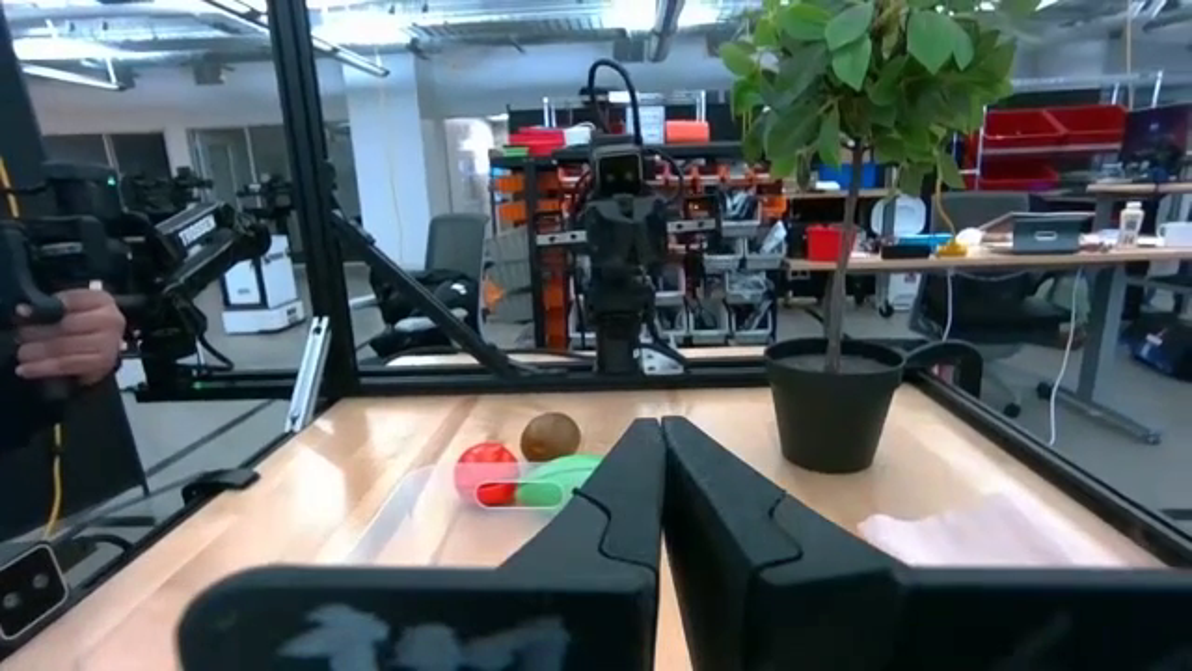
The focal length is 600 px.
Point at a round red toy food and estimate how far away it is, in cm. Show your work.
Position in the image: (487, 466)
Edge pixels: (487, 442), (487, 506)
Apparent span = 506 − 442 = 64 px
Physical span ≈ 5.1 cm
Depth = focal length × physical span ÷ apparent span = 600 × 5.1 ÷ 64 = 47.8 cm
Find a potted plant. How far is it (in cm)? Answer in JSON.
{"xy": [870, 77], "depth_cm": 38.4}
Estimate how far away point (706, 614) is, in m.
0.074
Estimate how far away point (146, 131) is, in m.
4.690
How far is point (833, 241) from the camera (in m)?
2.323
